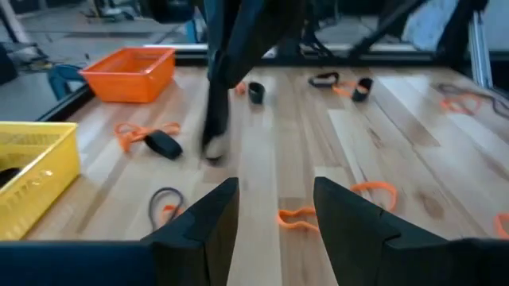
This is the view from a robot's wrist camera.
If a pan meant to centre the yellow basket located at [37, 144] went the wrong way, which edge of the view would the yellow basket located at [37, 144] drift toward, right or left?
Answer: left
Suppose a camera move to centre the yellow basket located at [37, 144] is too large. Which side of centre will the yellow basket located at [37, 144] end up on, left or right?
Answer: right
